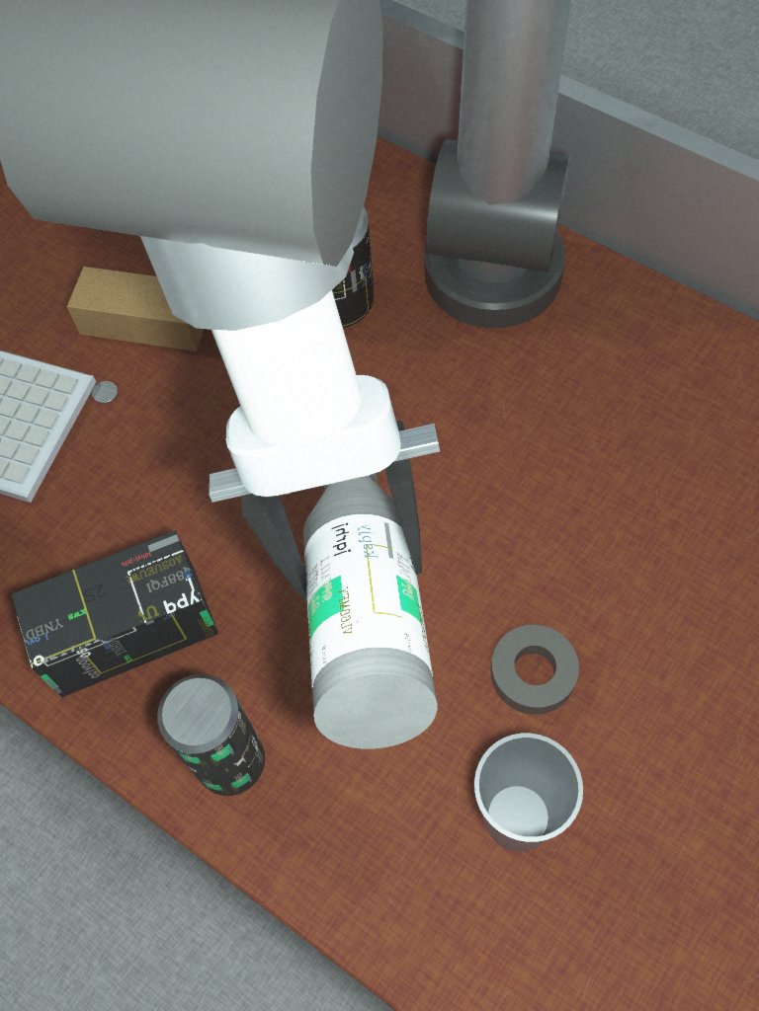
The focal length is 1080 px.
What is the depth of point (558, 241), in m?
0.989
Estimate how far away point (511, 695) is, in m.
0.811
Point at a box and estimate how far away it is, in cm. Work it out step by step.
Position in the image: (127, 310)
Opposite edges: (132, 340), (141, 274)
Span in the image = sqrt((141 - 132)**2 + (340 - 274)**2) = 67 px
Real span ~ 6.1 cm
Distance = focal length * real span / span in the image = 1080 * 6.1 / 67 = 98.3 cm
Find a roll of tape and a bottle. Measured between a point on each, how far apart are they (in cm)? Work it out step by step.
Roll of tape: at (548, 650), depth ~ 82.6 cm
Bottle: at (365, 620), depth ~ 48.7 cm
Gap in the image plane ~ 14.9 cm
Depth gap = 82.6 - 48.7 = 33.9 cm
Total distance = sqrt(gap in the image plane**2 + depth gap**2) = sqrt(14.9**2 + 33.9**2) = 37.0 cm
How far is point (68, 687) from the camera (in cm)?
83.5
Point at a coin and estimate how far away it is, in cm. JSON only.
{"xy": [105, 392], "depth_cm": 97.4}
